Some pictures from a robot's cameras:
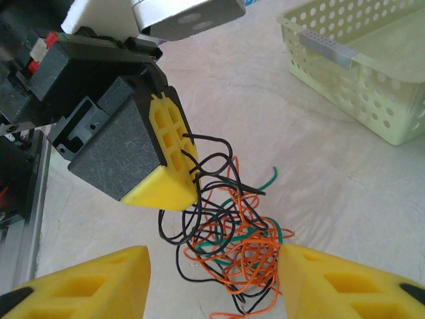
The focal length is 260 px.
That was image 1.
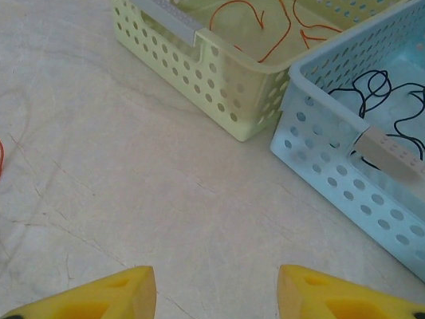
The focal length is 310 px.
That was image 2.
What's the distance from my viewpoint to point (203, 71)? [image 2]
Around 9.8 in.
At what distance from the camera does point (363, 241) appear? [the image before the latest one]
I'd say 8.2 in.
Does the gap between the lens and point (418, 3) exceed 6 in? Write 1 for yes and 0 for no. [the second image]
1
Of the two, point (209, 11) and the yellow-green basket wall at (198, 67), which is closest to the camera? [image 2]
That's the yellow-green basket wall at (198, 67).
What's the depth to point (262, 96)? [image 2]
The depth is 8.9 in.
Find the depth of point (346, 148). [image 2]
Approximately 7.9 in.
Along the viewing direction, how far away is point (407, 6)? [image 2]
The camera is 12.0 in from point (407, 6).
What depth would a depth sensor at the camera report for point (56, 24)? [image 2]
It's 13.5 in away.
